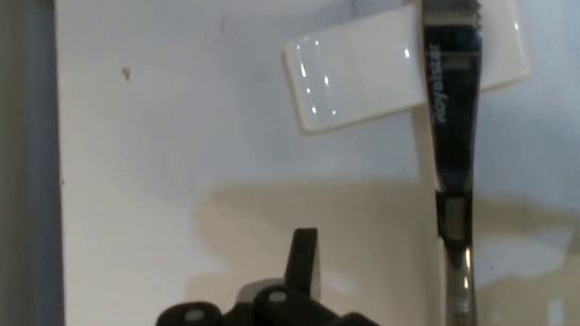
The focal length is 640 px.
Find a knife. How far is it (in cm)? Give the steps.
Position in the image: (451, 46)
Edge pixels: (430, 113), (475, 111)
Span in the image = sqrt((475 - 430)^2 + (113 - 111)^2) = 45 px
True span: about 1.3 cm
Distance = focal length * true span / span in the image = 640 * 1.3 / 45 = 18.5 cm
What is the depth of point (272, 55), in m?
0.218
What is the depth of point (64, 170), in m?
0.231
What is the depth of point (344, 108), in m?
0.203
